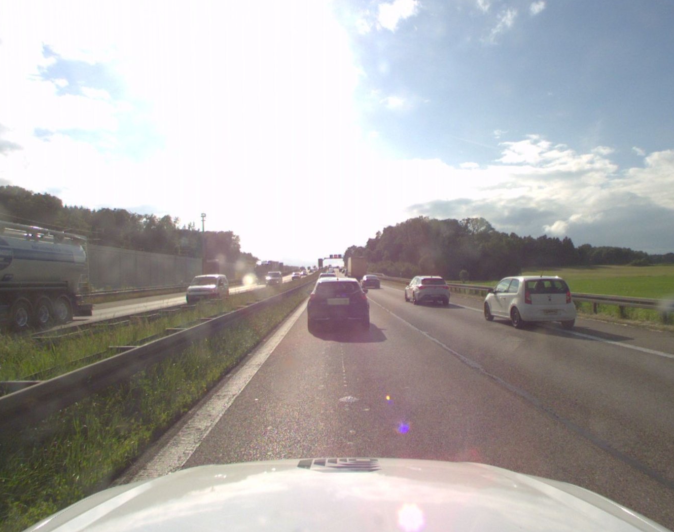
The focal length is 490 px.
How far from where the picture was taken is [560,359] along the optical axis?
861 centimetres

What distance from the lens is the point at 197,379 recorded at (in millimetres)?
6562

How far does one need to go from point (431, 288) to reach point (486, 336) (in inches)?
470

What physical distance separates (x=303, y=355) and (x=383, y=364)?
1.73m

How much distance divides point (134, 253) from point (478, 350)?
60315mm

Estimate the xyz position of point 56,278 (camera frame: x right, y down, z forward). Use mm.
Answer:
(-11090, 483, 19282)

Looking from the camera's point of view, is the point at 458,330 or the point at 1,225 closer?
the point at 458,330

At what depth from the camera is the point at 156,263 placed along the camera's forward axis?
70.2m

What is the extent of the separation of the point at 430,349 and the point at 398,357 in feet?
3.58

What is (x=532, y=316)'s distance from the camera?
13362mm

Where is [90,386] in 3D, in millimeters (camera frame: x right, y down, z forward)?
(-2303, 1112, 4537)

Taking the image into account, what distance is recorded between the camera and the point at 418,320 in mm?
16277

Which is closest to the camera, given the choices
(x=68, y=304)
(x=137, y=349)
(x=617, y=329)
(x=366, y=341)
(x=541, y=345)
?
(x=137, y=349)

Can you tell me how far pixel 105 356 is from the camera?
5524 mm

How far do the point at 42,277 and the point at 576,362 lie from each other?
714 inches

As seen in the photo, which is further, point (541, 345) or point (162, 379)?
point (541, 345)

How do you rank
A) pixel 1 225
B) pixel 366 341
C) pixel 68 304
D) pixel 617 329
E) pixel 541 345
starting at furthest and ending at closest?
pixel 68 304 > pixel 1 225 > pixel 617 329 > pixel 366 341 > pixel 541 345

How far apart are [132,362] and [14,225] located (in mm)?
14068

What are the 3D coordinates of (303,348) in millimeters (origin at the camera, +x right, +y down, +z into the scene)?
(-708, 1712, 10335)

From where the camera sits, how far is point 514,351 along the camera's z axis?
31.6ft

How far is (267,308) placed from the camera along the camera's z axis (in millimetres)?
15345

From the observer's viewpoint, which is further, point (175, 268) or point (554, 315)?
point (175, 268)

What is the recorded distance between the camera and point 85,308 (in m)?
21.2
